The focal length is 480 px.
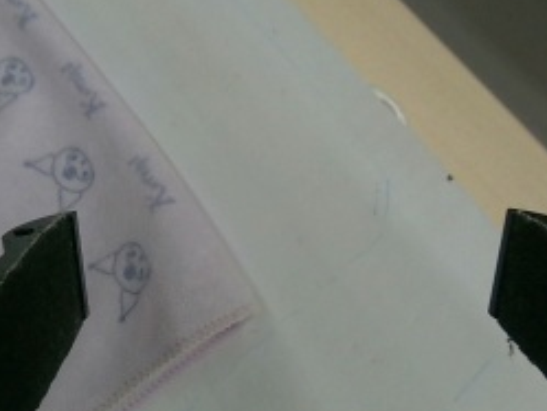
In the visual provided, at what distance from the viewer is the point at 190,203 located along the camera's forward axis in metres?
0.21

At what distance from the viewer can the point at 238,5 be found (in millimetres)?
253

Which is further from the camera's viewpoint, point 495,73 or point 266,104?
point 495,73

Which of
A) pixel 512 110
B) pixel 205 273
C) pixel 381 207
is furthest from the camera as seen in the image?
pixel 512 110

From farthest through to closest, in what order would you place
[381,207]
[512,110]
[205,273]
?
[512,110]
[381,207]
[205,273]

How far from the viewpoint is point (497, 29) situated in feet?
3.91

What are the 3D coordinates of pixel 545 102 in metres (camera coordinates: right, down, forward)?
(0.623, -0.237, 1.148)

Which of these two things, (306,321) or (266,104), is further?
(266,104)

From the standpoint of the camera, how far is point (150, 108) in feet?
0.73

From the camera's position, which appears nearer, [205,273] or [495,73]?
[205,273]

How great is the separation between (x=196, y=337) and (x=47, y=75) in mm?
138

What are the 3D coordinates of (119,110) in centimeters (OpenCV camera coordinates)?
(-7.2, -4.4, 21.8)

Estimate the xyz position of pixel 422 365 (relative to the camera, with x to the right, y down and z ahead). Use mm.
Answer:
(64, 70, 210)

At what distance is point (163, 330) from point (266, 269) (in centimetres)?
5.1

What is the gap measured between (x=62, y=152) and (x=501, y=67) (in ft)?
3.85

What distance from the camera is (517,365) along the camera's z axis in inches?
8.65

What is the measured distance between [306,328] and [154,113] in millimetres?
120

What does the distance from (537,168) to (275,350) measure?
180 mm

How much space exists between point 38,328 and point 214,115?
0.538ft

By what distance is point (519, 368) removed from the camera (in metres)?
0.22

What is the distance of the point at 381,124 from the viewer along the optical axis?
24.8cm

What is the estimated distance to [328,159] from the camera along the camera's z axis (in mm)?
234

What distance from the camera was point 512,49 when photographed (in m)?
1.18
